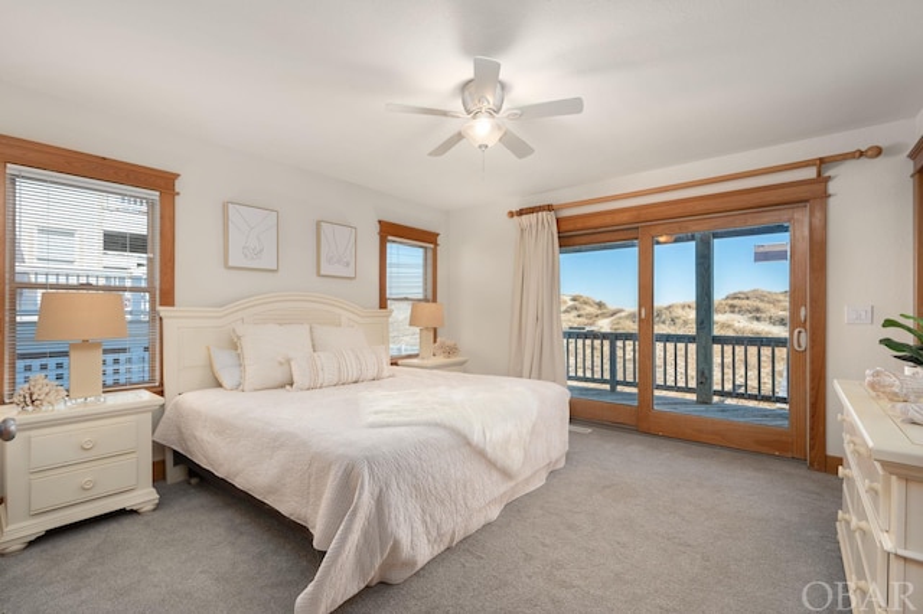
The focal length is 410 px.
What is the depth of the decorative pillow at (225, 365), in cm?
292.2
